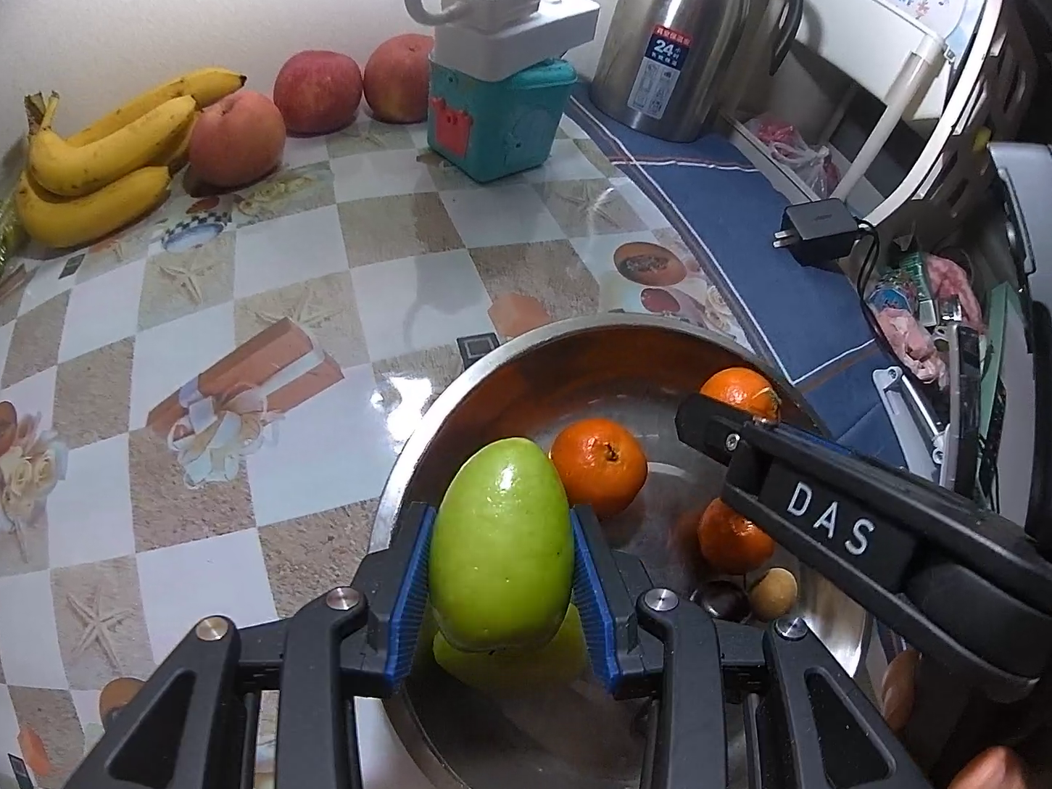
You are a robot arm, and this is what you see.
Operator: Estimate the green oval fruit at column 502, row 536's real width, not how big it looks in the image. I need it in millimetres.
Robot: about 33 mm
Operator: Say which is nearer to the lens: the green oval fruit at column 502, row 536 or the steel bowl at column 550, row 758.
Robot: the green oval fruit
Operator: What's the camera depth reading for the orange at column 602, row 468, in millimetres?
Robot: about 161 mm
